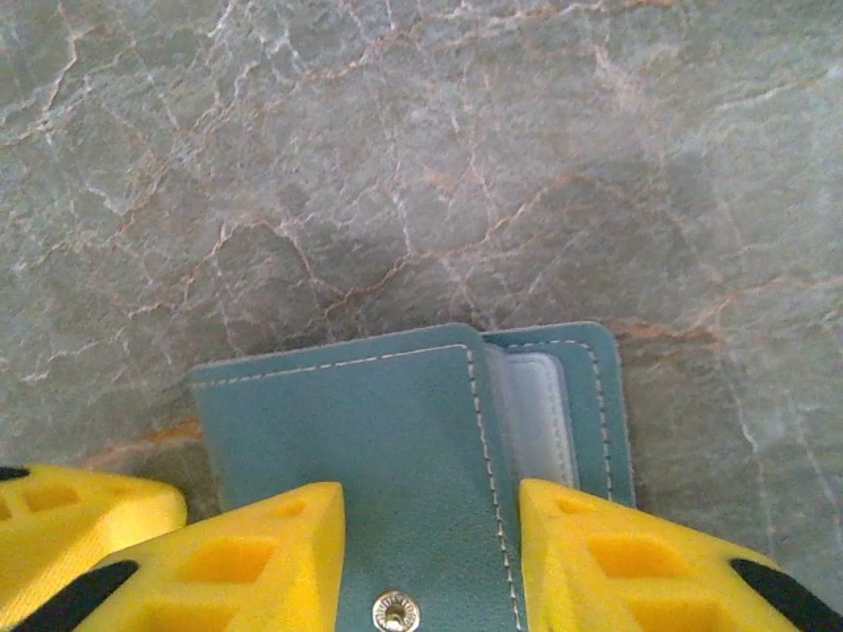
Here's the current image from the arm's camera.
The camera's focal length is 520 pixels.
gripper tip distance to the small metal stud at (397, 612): 0.9 inches
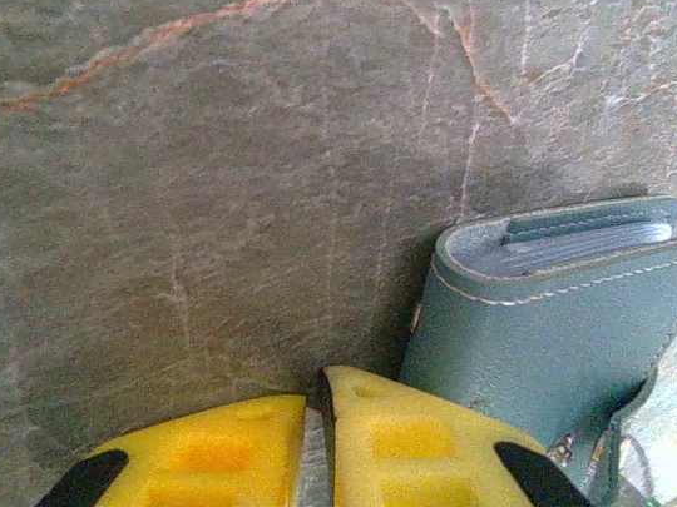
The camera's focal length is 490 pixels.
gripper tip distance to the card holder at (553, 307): 1.8 inches
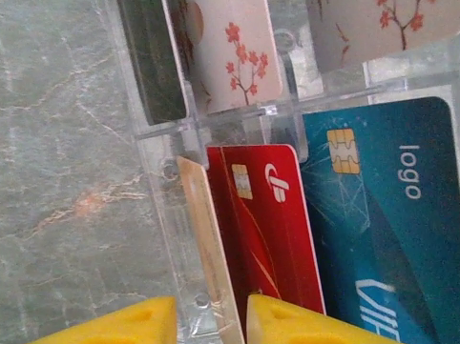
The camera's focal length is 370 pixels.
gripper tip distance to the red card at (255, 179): 1.5 inches
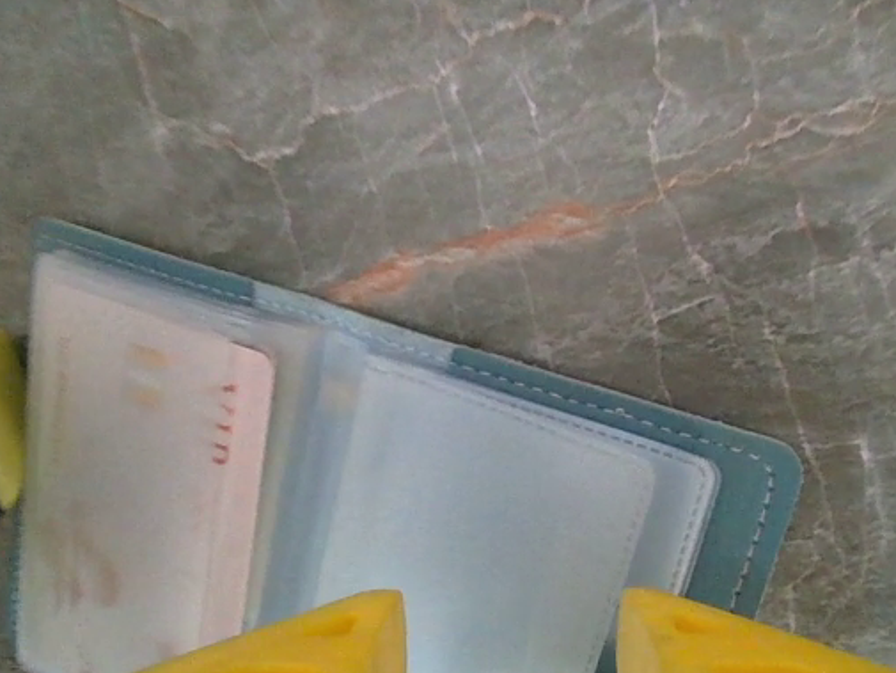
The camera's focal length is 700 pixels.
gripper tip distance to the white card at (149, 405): 3.2 inches
